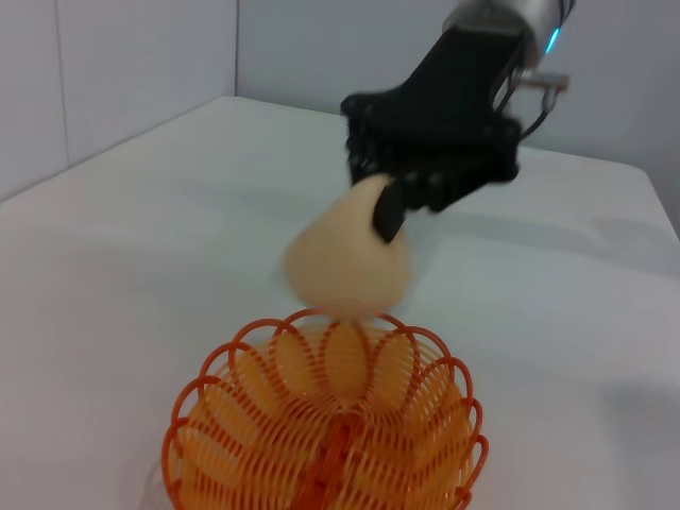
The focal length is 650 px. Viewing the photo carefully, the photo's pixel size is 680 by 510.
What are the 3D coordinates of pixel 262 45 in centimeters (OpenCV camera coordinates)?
(-9.7, -29.7, 90.8)

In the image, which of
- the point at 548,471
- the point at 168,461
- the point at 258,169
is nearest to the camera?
the point at 168,461

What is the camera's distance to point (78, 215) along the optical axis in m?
0.549

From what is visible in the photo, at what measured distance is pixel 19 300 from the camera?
1.412ft

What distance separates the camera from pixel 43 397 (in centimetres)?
35.3

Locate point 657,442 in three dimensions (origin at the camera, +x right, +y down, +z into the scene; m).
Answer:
(0.188, 0.107, 0.380)

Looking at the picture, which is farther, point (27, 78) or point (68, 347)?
point (27, 78)

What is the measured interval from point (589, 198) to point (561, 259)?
0.622 ft

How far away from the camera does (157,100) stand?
74.8 cm

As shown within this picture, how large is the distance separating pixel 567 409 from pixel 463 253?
20.3 centimetres

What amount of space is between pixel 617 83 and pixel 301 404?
0.681 m

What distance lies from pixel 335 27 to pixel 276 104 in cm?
13.9

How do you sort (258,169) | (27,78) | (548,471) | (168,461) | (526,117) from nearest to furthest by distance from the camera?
(168,461) → (548,471) → (27,78) → (258,169) → (526,117)

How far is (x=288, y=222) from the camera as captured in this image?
1.923 ft

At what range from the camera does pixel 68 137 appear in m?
0.614

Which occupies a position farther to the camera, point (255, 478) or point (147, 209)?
point (147, 209)

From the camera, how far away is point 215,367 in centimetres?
38.7

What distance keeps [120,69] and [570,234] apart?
1.575 feet

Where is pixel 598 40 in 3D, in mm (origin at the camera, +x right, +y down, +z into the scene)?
(329, -269, 809)

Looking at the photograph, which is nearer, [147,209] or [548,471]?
[548,471]

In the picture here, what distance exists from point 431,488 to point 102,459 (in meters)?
0.160

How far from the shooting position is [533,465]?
35.1 cm

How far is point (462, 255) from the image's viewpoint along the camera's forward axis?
0.569 m
